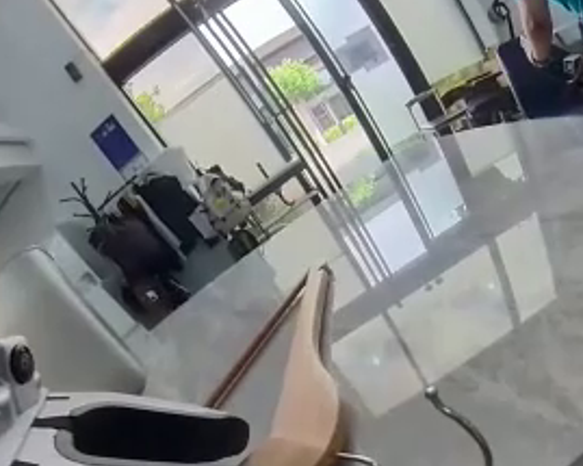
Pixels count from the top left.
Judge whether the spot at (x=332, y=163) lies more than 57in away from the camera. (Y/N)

Y

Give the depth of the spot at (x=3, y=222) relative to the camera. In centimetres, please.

288.5

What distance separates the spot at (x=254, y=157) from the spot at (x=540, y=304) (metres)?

3.415

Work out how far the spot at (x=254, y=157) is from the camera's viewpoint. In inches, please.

135.0

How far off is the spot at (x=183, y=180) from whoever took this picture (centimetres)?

293.6

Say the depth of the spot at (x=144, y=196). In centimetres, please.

284.7

